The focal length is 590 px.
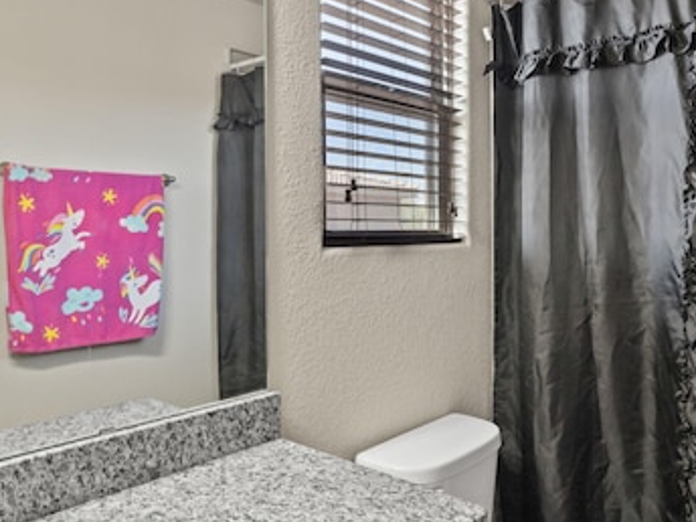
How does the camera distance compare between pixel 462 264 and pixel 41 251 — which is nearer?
pixel 41 251

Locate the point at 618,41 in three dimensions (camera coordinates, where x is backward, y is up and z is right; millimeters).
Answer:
(-1591, 623, 769)

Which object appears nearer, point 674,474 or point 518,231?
point 674,474

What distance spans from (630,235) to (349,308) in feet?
2.72

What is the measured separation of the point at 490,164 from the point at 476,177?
0.29 ft

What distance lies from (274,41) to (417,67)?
1.88 feet

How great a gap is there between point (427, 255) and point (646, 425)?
790mm

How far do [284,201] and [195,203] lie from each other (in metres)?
0.21

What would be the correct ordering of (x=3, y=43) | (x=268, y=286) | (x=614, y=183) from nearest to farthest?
(x=3, y=43)
(x=268, y=286)
(x=614, y=183)

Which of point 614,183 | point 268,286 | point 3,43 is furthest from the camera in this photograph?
point 614,183

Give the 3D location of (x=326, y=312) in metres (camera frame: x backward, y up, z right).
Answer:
(-1.46, -0.13, -0.04)

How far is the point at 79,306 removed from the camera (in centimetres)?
112

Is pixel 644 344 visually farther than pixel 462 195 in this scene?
No

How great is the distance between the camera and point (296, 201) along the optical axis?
1.40 metres

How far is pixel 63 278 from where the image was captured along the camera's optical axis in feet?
3.58

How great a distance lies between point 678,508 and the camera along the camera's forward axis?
147cm

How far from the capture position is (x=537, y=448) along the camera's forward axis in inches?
69.7

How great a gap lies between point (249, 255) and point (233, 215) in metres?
0.09

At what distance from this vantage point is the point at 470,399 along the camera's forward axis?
73.5 inches

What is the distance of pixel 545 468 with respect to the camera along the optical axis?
1.74 m

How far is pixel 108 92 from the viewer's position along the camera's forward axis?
115 centimetres

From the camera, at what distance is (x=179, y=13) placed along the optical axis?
123 cm

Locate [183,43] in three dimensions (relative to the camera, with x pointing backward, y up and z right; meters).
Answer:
(-1.24, 0.43, -0.32)
